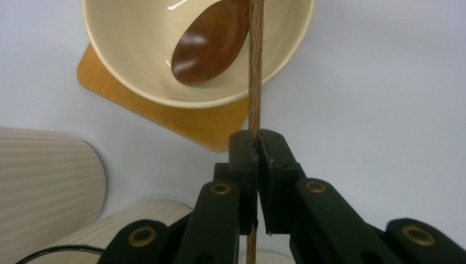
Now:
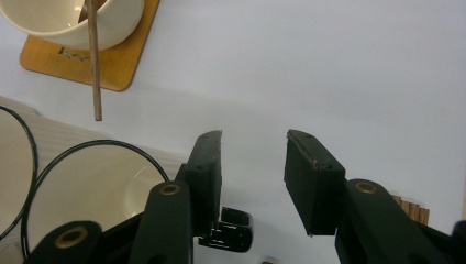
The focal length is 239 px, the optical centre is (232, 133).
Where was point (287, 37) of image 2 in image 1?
[452, 132]
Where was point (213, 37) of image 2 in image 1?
[354, 107]
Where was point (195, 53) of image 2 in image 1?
[325, 123]
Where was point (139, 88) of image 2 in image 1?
hidden
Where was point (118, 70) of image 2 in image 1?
[217, 124]
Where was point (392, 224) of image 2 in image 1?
on the gripper
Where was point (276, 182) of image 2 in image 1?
out of view
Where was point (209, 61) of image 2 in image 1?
[343, 138]
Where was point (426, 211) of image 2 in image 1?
out of view
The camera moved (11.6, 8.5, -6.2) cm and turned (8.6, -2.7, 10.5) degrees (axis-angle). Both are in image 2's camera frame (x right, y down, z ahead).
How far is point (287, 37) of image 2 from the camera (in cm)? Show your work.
Match in image 1: (452, 132)
Lens distortion: small
Without the rotation = (452, 132) rotated by (-8.6, 2.7, -10.5) degrees = (472, 126)
Parallax in x = 472 − 287 = 185 px
Pixels from centre = 472 − 232 = 240 px
Depth = (focal length × move right − pixels from centre × move ahead) / parallax = (239 × 11.6 − 240 × (-6.2)) / 185 = (2772.4 − (-1488)) / 185 = 4260.4 / 185 = 23.0 cm
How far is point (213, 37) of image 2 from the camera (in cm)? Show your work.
Match in image 1: (354, 107)
Lens distortion: small
Without the rotation = (354, 107) rotated by (-8.6, 2.7, -10.5) degrees = (363, 119)
Parallax in x = 363 − 213 = 150 px
Pixels from centre = 363 − 232 = 131 px
Depth = (focal length × move right − pixels from centre × move ahead) / parallax = (239 × 11.6 − 131 × (-6.2)) / 150 = (2772.4 − (-812.2)) / 150 = 3584.6 / 150 = 23.9 cm
